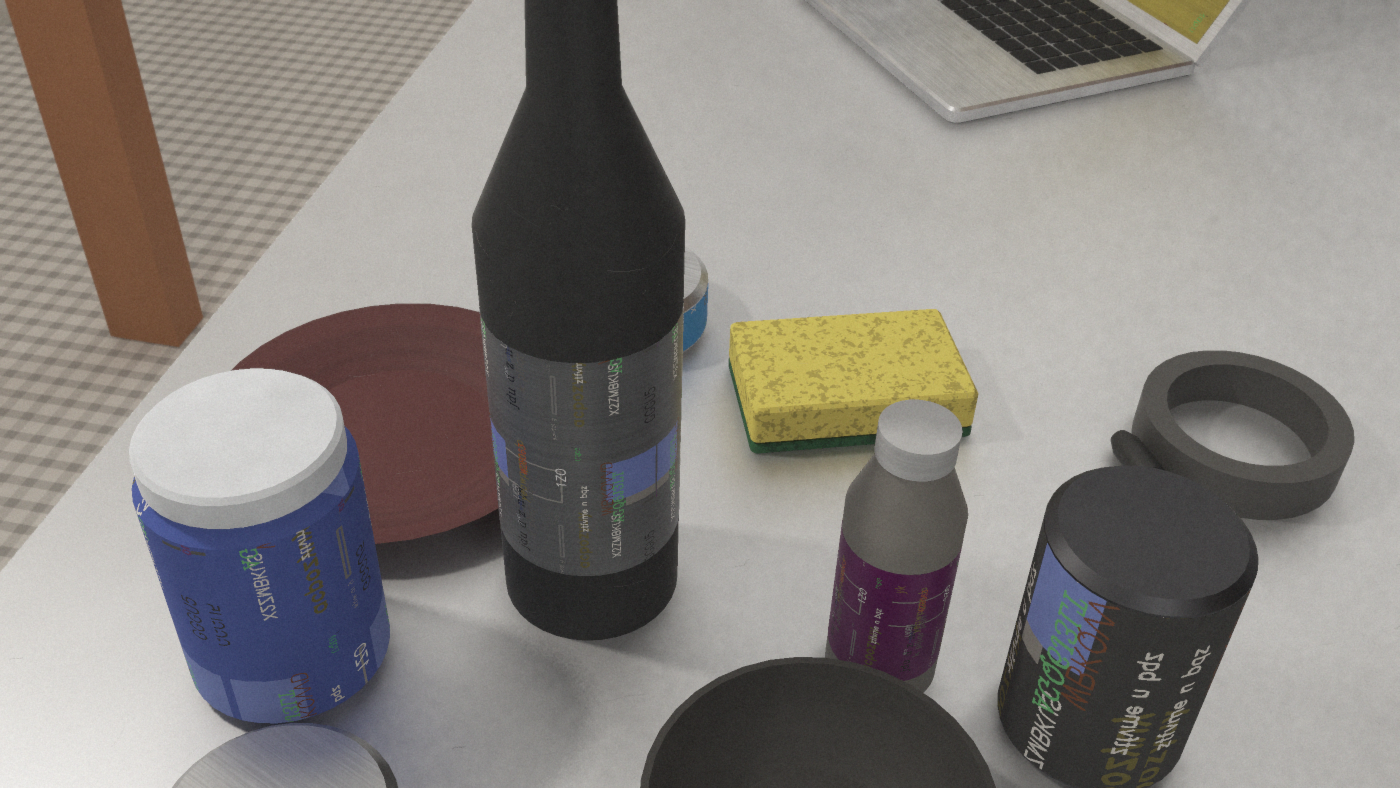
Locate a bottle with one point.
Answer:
(900,546)

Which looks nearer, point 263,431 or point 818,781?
point 263,431

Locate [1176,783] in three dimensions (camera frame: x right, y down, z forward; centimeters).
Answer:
(18.5, 15.1, 52.9)

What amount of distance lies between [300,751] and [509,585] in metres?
0.124

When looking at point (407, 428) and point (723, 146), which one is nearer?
point (407, 428)

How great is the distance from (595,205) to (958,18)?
0.666 m

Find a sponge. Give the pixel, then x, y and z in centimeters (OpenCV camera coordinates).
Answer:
[842,376], at (7.0, -0.9, 67.2)

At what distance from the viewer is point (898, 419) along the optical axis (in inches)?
19.32

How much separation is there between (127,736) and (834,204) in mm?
507

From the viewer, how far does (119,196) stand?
6.225 feet

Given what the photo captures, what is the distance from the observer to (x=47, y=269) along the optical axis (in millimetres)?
2213

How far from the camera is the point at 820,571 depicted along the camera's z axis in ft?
2.000

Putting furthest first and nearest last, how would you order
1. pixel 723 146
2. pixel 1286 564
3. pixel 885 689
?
pixel 723 146, pixel 1286 564, pixel 885 689

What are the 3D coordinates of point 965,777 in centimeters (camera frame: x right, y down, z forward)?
(9.7, 14.0, 49.6)

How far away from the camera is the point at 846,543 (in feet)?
1.693

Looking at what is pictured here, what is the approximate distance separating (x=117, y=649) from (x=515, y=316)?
9.46 inches

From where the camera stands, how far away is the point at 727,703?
0.519 m

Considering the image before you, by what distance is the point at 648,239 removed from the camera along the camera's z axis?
18.25 inches

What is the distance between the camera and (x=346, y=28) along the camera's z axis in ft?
9.593
